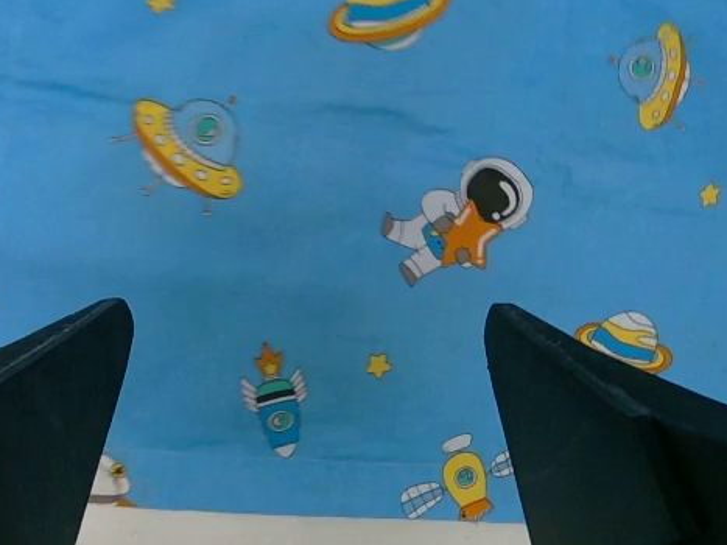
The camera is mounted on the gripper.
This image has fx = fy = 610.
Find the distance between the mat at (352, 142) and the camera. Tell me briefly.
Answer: Depth: 28.1 cm.
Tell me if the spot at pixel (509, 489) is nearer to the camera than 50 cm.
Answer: Yes.
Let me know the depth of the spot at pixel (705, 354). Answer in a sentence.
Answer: The spot at pixel (705, 354) sits about 34.3 cm away.
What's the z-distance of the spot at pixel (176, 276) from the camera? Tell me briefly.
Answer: Looks like 27.0 cm.
